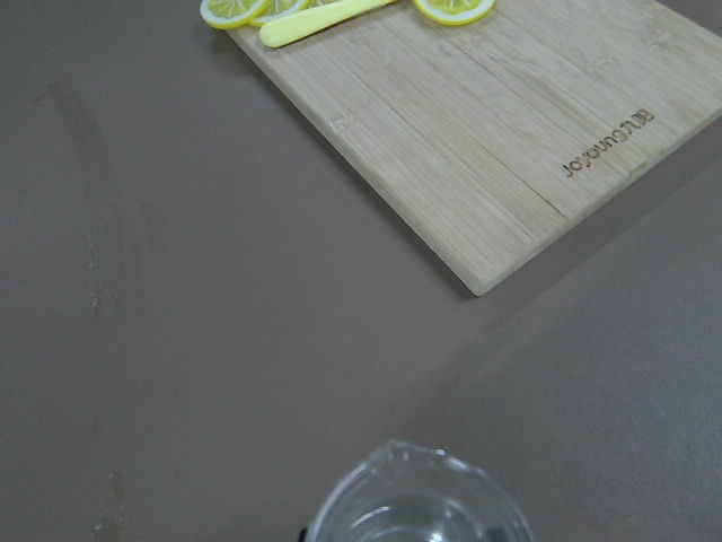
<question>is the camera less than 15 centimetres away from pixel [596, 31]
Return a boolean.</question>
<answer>false</answer>
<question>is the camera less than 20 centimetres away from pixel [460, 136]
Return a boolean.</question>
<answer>false</answer>
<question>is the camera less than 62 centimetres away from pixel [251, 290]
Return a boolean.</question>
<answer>true</answer>
